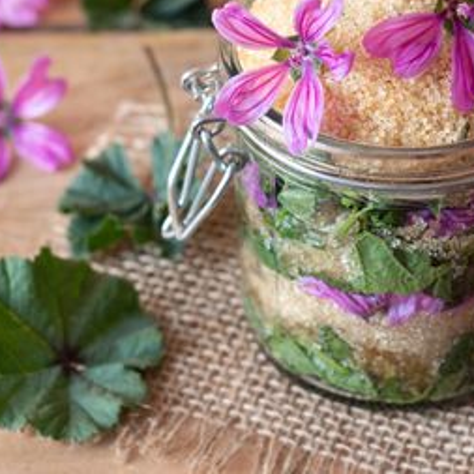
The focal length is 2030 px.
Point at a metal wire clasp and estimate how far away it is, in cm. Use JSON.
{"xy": [192, 160], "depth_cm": 50.3}
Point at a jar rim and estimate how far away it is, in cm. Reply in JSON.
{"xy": [456, 150], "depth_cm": 45.7}
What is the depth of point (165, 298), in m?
0.546
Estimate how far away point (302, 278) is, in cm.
48.9
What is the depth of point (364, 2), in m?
0.472
